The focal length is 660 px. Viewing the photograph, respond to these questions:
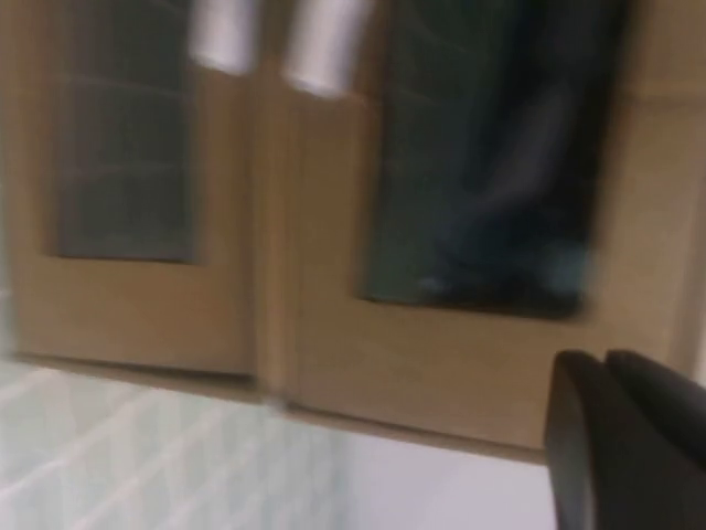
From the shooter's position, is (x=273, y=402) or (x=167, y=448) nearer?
(x=273, y=402)

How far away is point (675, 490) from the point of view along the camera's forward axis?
7.1 cm

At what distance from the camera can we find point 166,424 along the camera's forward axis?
45.0 cm

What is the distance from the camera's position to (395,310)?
0.251 meters

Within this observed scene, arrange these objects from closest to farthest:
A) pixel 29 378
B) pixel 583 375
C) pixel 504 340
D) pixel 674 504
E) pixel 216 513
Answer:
pixel 674 504, pixel 583 375, pixel 504 340, pixel 29 378, pixel 216 513

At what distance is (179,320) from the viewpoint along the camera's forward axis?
0.276 meters

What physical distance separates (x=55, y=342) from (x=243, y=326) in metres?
0.099

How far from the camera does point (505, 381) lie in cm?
24.4

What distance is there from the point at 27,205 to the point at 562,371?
0.259 meters

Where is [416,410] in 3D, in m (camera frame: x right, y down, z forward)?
(0.028, 0.053, 0.256)

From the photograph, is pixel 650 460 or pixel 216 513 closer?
pixel 650 460

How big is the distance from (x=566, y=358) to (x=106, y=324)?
0.227 metres

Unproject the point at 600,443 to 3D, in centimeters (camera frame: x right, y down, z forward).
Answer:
(3.2, 2.1, 8.3)

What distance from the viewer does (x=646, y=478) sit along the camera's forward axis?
7.4 centimetres

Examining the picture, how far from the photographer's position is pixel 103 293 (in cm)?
28.7

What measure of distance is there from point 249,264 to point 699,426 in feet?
0.632

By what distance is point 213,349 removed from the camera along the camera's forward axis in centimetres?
27.5

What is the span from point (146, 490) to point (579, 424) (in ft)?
1.303

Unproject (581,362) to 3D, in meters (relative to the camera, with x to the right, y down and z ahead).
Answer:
(0.038, 0.014, 0.108)

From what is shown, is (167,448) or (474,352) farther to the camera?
(167,448)

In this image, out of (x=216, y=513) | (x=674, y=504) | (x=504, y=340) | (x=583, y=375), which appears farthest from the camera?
(x=216, y=513)

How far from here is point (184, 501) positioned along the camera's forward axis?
1.568ft

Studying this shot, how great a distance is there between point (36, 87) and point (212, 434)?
295mm
